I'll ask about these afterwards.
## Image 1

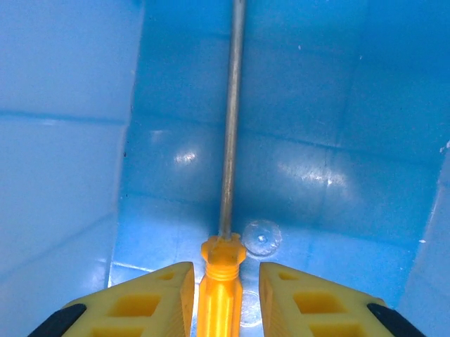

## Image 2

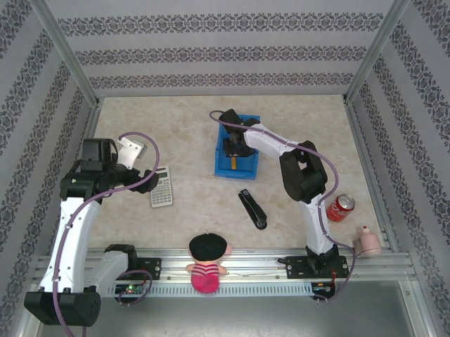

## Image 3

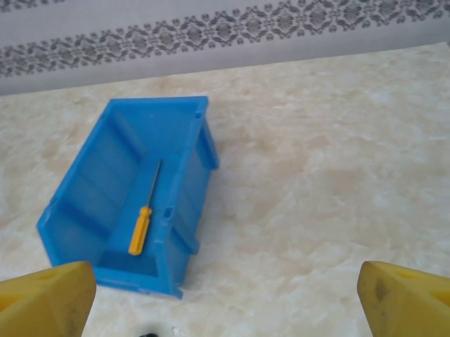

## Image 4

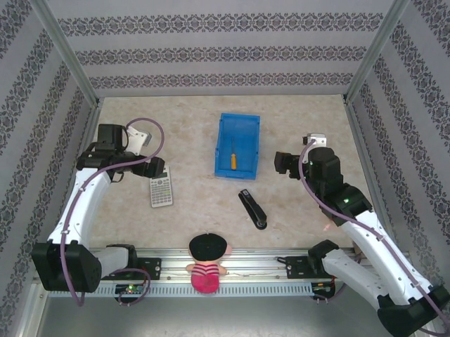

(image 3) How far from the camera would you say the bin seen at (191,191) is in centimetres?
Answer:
35.0 cm.
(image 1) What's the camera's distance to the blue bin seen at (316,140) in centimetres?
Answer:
10.8 cm.
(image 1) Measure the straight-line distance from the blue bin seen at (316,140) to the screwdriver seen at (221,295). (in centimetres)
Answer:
6.9 cm.
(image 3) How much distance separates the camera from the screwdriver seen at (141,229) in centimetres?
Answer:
37.8 cm.
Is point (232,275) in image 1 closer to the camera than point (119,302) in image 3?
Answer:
Yes.
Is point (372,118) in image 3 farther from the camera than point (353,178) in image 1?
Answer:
Yes.
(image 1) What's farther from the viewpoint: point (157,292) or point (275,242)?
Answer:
Point (275,242).
